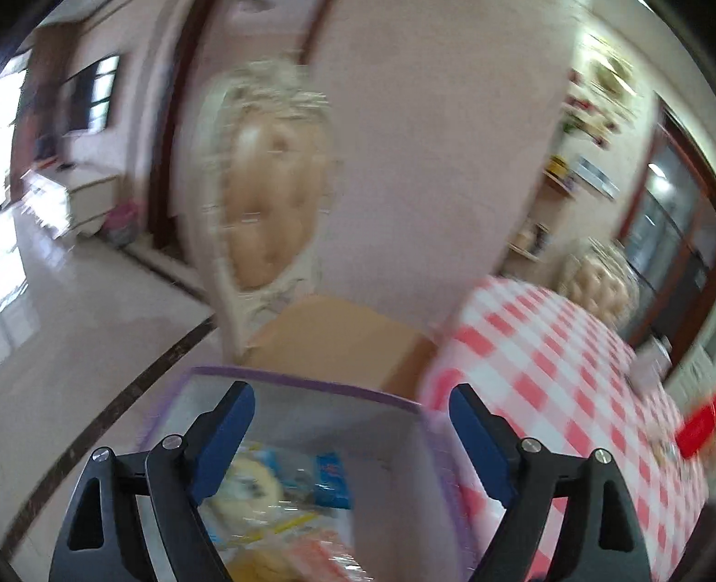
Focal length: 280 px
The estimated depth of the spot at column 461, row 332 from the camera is 38 cm.
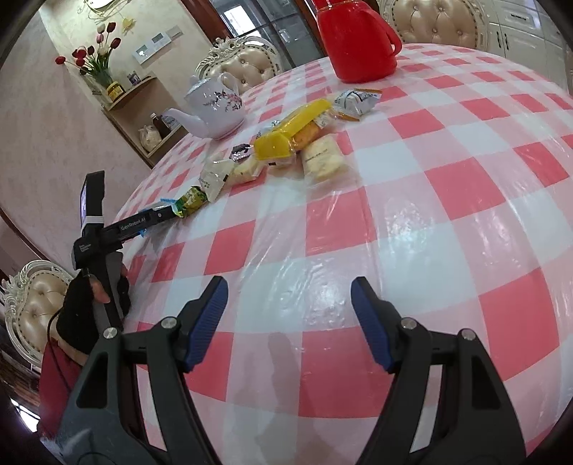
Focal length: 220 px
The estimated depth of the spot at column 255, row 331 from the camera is 14 cm.
